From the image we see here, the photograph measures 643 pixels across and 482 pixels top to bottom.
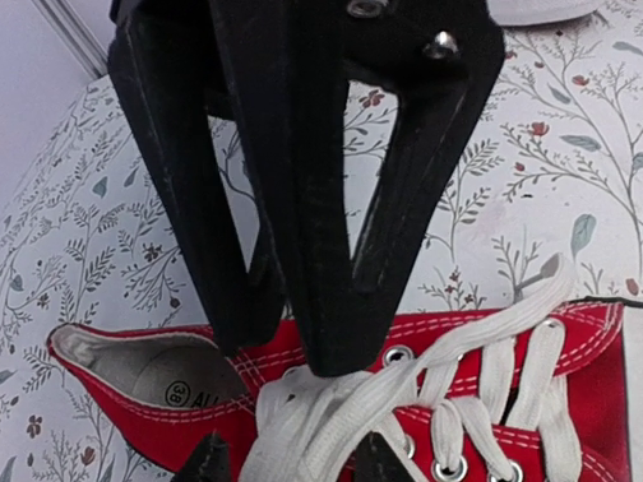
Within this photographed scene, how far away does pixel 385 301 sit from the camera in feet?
0.265

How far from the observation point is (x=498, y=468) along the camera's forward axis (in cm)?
9.8

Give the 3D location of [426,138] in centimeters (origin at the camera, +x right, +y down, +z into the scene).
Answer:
(2.2, -2.1, 8.6)

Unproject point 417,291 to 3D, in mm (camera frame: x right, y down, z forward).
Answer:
(43, 23, 192)

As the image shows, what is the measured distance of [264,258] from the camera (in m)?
0.108

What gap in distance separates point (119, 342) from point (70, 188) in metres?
0.300

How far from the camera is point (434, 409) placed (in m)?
0.116

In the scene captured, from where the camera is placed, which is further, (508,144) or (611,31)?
(611,31)

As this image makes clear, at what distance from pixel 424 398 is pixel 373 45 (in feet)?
0.307

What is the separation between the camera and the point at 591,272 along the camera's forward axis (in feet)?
0.541

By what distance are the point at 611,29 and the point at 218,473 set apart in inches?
13.89

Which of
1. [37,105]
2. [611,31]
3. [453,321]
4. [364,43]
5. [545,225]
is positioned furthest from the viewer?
[37,105]

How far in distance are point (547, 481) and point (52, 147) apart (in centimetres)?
58.8

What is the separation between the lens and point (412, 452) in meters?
0.110

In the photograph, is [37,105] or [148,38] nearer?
[148,38]

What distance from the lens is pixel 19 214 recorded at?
400 millimetres

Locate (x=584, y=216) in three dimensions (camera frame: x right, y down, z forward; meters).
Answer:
(0.125, -0.011, 0.181)

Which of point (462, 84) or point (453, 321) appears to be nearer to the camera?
point (462, 84)

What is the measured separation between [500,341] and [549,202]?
10.5cm

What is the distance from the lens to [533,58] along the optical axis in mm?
257

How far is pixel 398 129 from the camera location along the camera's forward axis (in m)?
0.091

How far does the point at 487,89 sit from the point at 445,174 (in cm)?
2.2

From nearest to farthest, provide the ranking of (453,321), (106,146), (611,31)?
(453,321) < (611,31) < (106,146)
